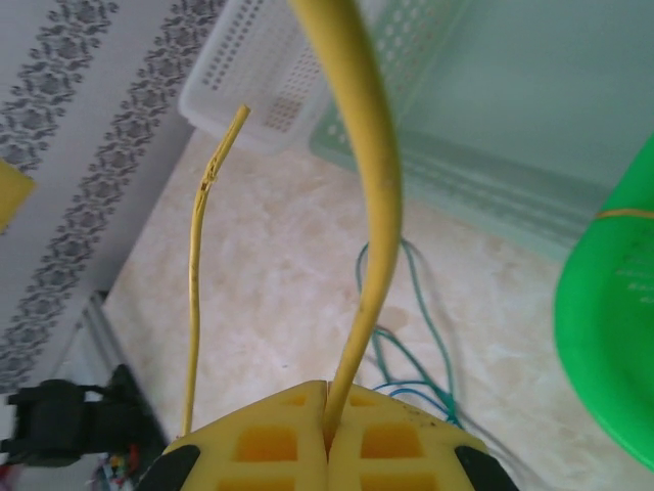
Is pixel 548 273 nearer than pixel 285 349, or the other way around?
pixel 548 273

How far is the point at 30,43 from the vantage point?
0.564 m

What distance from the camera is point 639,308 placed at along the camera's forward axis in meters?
0.219

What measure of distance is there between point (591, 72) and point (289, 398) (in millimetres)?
349

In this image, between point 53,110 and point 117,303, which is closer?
point 53,110

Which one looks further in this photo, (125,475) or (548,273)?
(125,475)

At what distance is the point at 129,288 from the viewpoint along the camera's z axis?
67.2 cm

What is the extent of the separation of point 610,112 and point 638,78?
0.028 metres

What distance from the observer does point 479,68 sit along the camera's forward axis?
369mm

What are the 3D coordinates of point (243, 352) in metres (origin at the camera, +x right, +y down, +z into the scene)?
(-0.095, 0.116, 0.455)

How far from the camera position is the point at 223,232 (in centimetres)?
55.1

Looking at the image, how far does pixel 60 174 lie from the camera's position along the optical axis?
0.649 metres

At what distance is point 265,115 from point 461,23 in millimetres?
277

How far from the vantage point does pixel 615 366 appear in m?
0.178

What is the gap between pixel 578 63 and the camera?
31.3 centimetres

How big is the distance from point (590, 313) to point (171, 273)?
0.550 metres

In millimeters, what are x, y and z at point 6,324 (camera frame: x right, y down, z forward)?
(-552, 129, 684)
